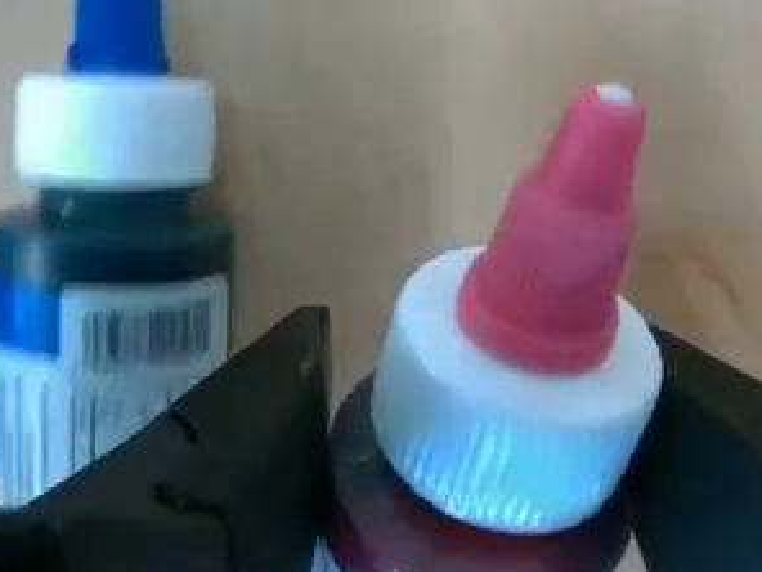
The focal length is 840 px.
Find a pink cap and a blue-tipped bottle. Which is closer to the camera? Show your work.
Pink cap: pixel (544, 274), depth ~ 7.4 cm
Blue-tipped bottle: pixel (111, 251), depth ~ 11.0 cm
Compare the depths: 7.4 < 11.0
Closer: pink cap
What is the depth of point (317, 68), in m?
0.134
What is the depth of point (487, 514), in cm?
7.8
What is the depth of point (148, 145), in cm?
11.2
